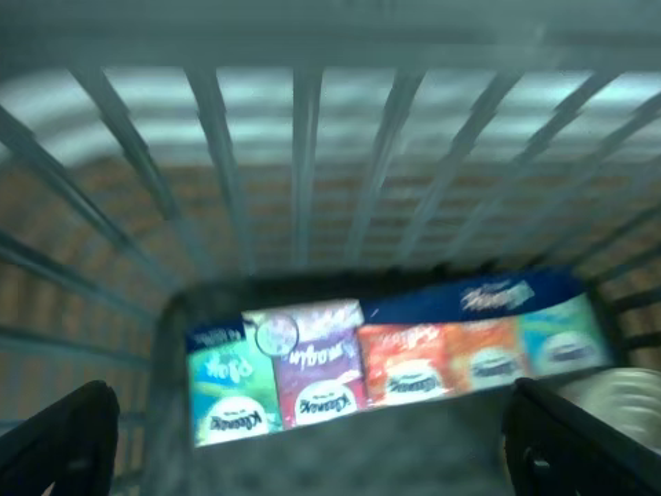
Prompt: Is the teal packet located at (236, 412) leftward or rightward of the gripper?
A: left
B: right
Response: A: left

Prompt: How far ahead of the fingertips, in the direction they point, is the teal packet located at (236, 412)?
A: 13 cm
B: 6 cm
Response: A: 13 cm

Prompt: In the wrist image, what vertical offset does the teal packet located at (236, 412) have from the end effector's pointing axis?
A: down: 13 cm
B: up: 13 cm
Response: A: down: 13 cm

